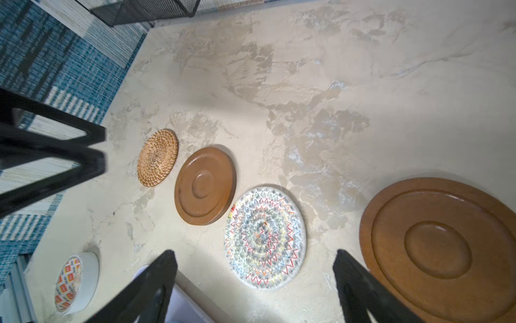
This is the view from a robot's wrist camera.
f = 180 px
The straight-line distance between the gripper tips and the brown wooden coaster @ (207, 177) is 7.9 in.
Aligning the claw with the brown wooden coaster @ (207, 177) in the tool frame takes 3.0 in left and 2.3 in down.
